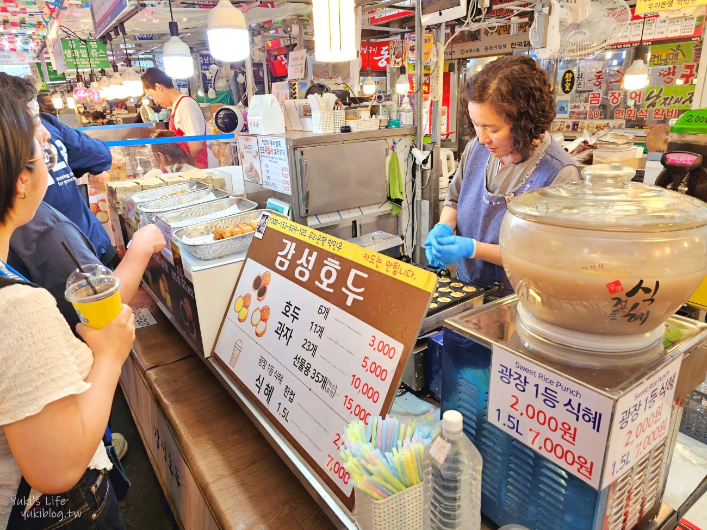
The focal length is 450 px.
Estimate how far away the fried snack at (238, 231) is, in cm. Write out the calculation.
Endpoints: (213, 236), (258, 223)
Real span: about 19.1 cm
Span in pixels = sqrt((258 - 213)^2 + (236 - 223)^2) = 47 px
Depth = focal length * real span / span in pixels = 450 * 19.1 / 47 = 182.9 cm
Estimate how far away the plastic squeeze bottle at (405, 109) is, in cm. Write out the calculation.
Endpoints: (404, 96), (407, 125)
Real span: about 23.5 cm
Span in pixels = sqrt((407 - 404)^2 + (125 - 96)^2) = 29 px
Depth = focal length * real span / span in pixels = 450 * 23.5 / 29 = 364.7 cm
